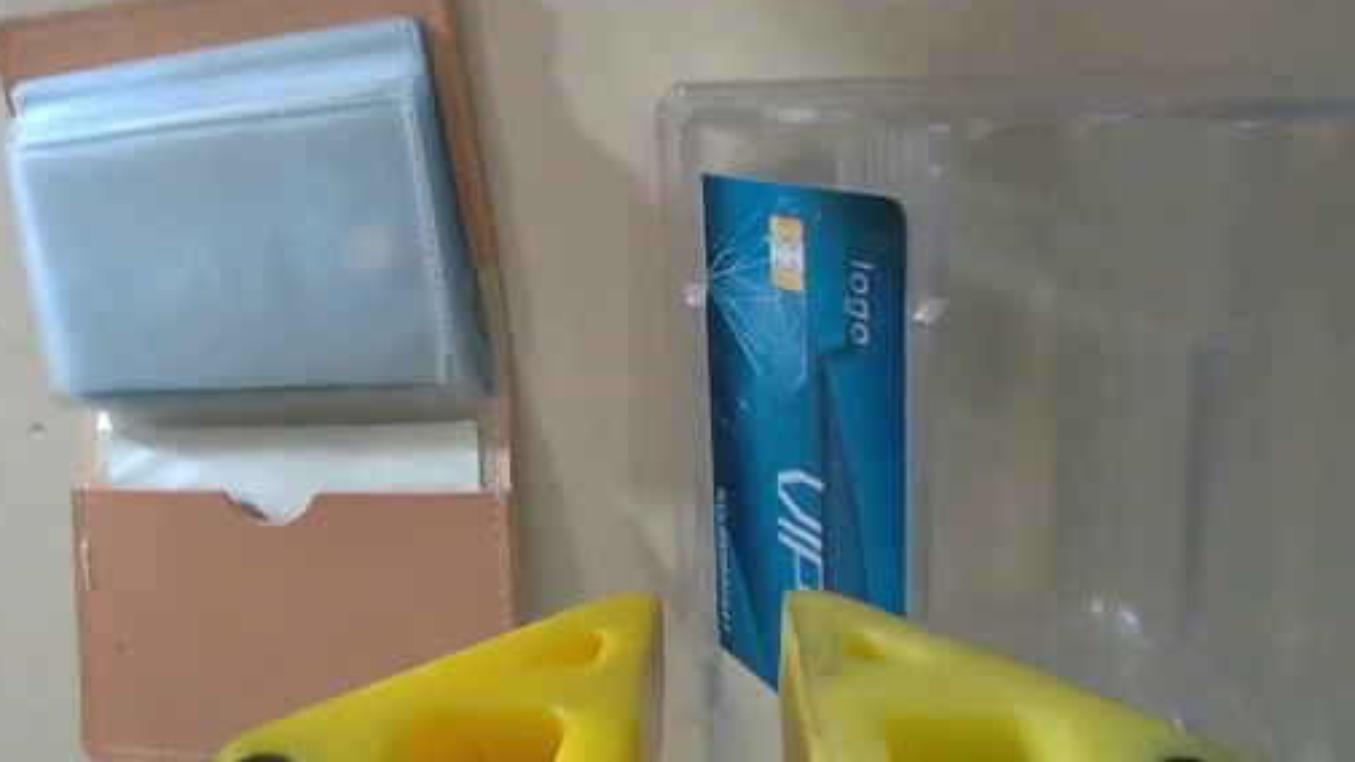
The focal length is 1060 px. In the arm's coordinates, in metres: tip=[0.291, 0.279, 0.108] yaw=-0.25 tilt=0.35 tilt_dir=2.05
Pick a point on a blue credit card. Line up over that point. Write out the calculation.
Blue credit card: pixel (808, 403)
Where the gripper would land: (822, 422)
Error right in the picture ≈ -0.002 m
Error up in the picture ≈ 0.001 m
Picture right, in the arm's axes = (cos(yaw), sin(yaw)) = (cos(-0.25), sin(-0.25)) = (0.969, -0.247)
Picture up, in the arm's axes = (-sin(yaw), cos(yaw)) = (0.247, 0.969)
Move = error right × picture right + error up × picture up = -0.002 × (0.969, -0.247) + 0.001 × (0.247, 0.969) = (-0.002, 0.001) m
Goal = tip + move = (0.291, 0.279) + (-0.002, 0.001) = (0.289, 0.280) m
Distance to move = √((-0.002)² + 0.001²) = 0.002 m
Lined up before moving (within 0.02 m)? 0.002 < 0.02, so yes
